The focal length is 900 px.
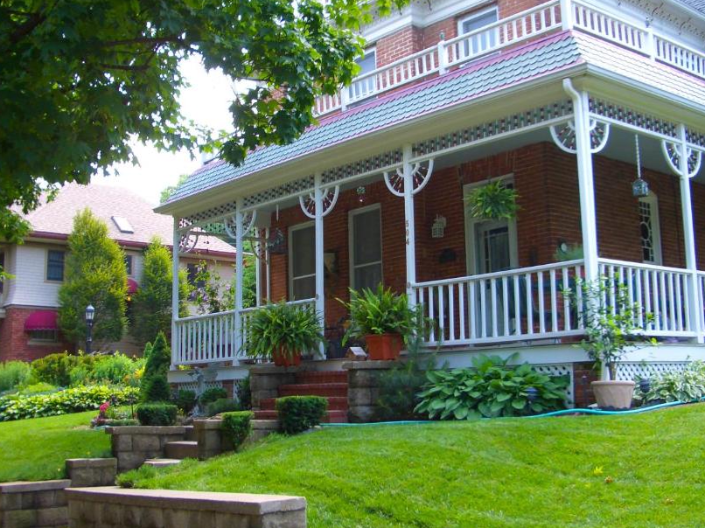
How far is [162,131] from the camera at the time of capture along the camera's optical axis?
980cm

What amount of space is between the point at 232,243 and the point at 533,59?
7.21m

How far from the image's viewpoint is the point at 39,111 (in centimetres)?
698

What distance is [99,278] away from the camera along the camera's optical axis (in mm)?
31577

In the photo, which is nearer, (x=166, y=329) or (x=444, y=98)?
(x=444, y=98)

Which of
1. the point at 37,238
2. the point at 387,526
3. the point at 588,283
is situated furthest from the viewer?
the point at 37,238

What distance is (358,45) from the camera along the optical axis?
984cm

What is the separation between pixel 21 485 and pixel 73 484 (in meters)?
0.55

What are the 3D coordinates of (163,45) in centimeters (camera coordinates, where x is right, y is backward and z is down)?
(-193, -906, -223)

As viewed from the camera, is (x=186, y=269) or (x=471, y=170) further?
(x=186, y=269)

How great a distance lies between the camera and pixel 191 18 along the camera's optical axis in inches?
319

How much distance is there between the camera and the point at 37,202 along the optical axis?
1180cm

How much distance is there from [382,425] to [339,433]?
75cm

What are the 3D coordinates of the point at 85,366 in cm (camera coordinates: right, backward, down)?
(-800, -2676, 308)

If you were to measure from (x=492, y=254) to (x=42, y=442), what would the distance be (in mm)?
7651

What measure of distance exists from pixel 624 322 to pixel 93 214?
2749 centimetres

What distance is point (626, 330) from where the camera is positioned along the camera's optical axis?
10.3 meters

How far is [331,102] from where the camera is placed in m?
16.4

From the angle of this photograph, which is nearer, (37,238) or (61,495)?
(61,495)

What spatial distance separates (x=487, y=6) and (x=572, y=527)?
13538 mm

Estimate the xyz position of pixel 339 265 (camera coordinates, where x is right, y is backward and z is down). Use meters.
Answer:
(-0.24, -16.94, 0.02)

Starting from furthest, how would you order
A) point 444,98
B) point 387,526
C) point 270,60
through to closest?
1. point 444,98
2. point 270,60
3. point 387,526

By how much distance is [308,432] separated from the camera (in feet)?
33.9
